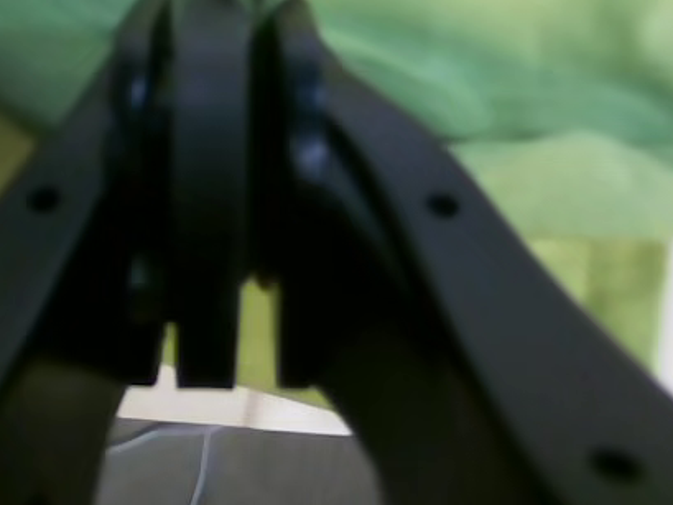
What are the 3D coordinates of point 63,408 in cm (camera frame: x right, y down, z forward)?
(-2.4, 1.3, 7.8)

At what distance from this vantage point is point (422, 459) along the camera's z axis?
78mm

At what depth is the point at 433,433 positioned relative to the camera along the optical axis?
75 millimetres

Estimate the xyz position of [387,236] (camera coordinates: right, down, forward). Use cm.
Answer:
(0.4, -0.2, 8.2)

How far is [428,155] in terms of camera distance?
8.9 centimetres

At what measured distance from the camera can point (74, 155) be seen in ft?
0.283

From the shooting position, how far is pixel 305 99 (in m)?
0.093

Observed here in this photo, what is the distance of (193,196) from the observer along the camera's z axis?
0.289 ft

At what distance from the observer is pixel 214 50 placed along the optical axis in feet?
0.299

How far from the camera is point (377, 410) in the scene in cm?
8.8

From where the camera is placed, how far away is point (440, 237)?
0.079 metres

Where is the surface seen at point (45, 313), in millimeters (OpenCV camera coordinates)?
(-23, 5, 70)
